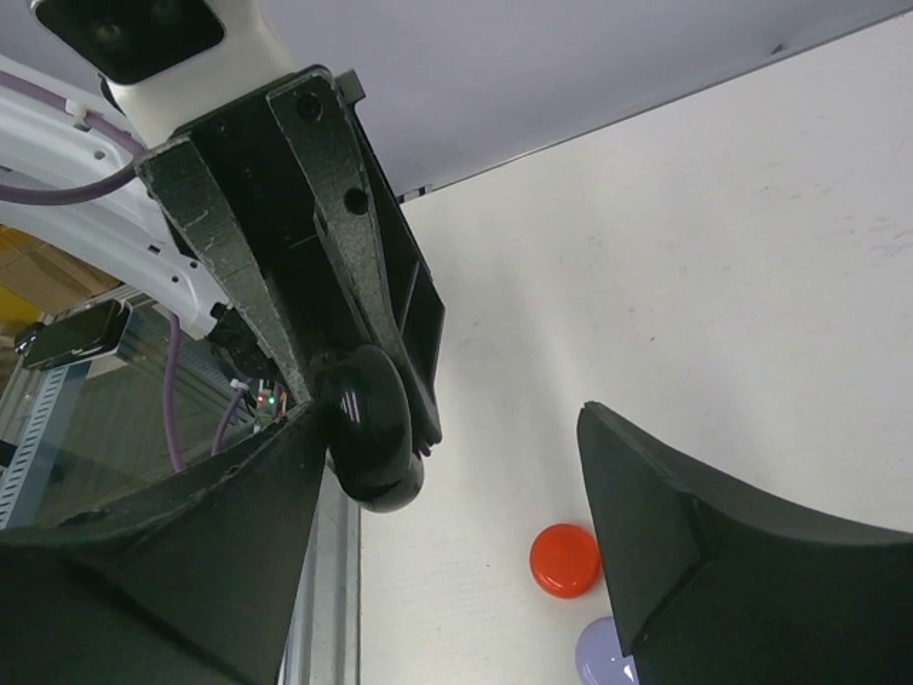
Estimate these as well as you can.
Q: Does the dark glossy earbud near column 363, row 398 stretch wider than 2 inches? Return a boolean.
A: False
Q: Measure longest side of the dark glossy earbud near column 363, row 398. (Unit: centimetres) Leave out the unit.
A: 4.5
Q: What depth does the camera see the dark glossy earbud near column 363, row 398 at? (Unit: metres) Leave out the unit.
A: 0.143
